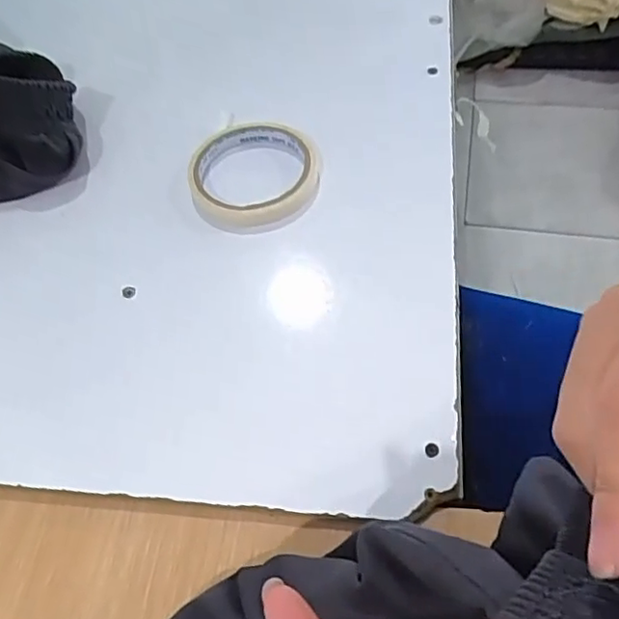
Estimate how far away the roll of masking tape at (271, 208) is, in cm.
44.7
